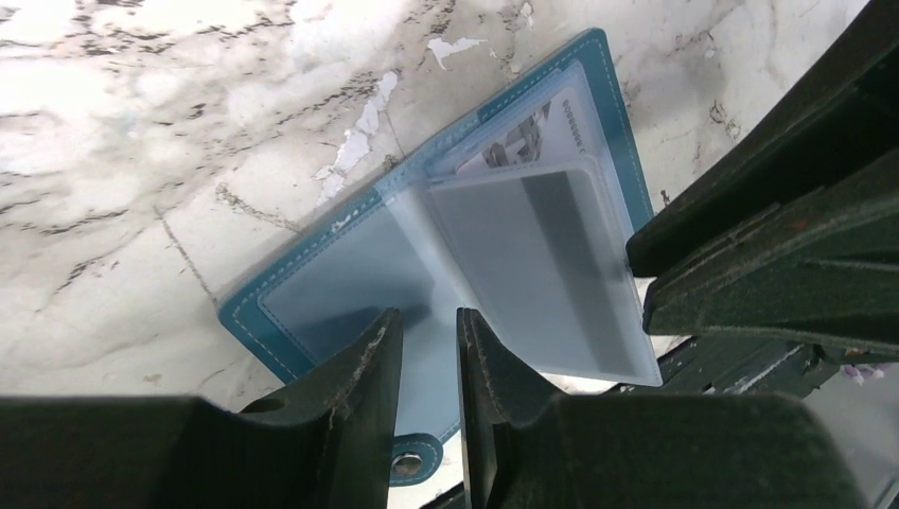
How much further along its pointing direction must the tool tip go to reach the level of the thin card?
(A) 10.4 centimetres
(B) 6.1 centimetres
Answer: B
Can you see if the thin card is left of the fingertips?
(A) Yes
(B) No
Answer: B
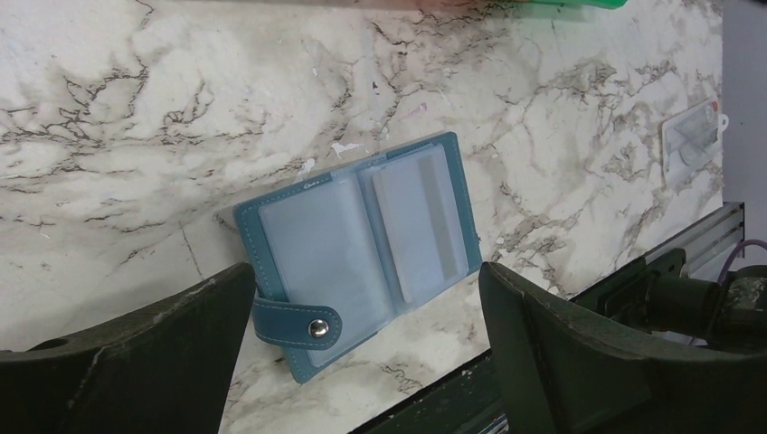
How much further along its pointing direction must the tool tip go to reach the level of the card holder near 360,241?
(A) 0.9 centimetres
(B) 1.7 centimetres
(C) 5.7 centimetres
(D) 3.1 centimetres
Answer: C
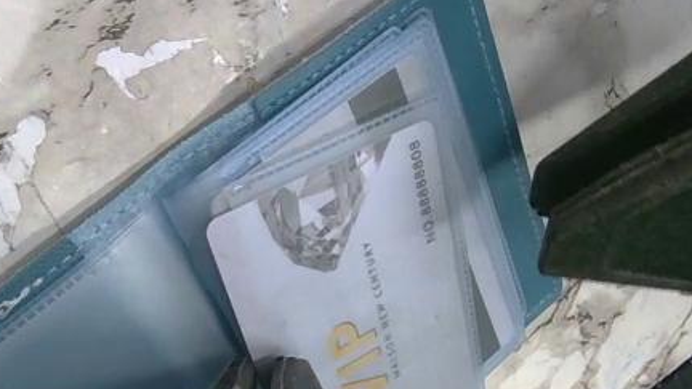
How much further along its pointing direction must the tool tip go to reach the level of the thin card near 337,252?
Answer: 1.9 centimetres.
